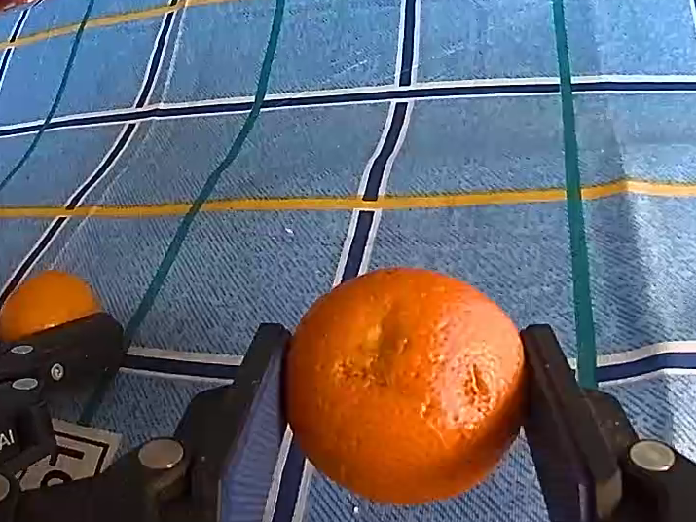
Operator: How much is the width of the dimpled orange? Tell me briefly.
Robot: Approximately 1.6in.
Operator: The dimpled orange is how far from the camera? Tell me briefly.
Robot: The dimpled orange sits about 3.7in away.
